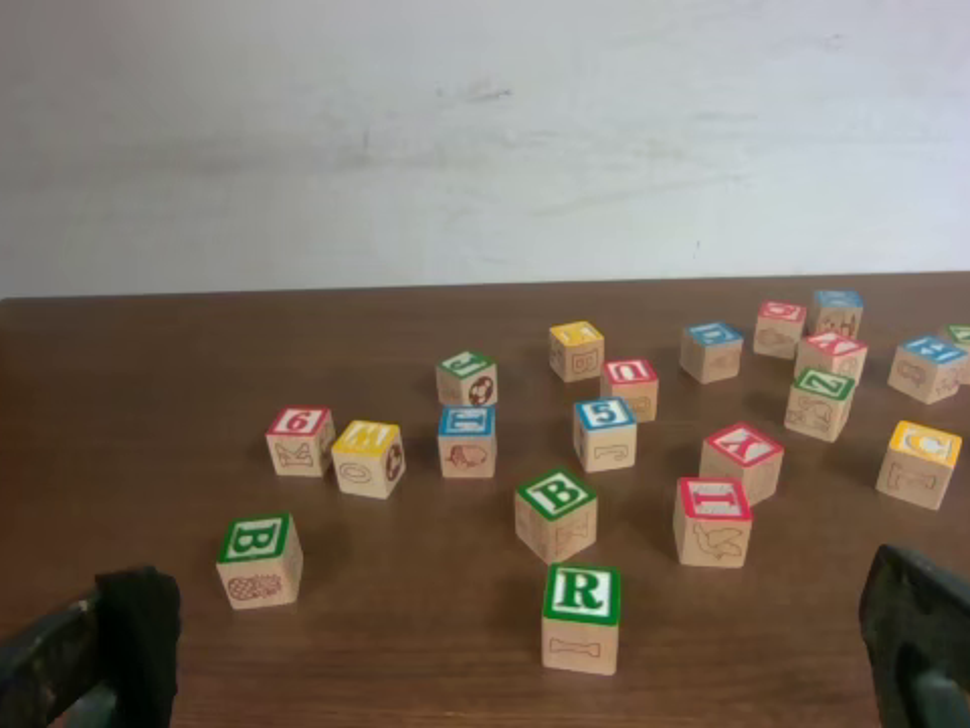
If the gripper were to line up with the wooden block @ [259, 565], would it shift left or right?
Left.
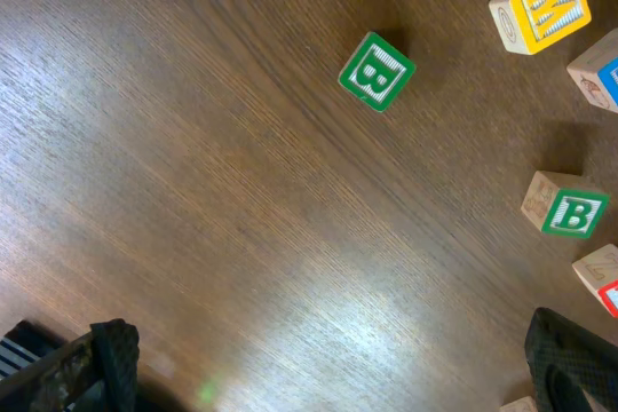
If the gripper were to line up with the wooden block @ [616, 279], would it shift left or right?
Right.
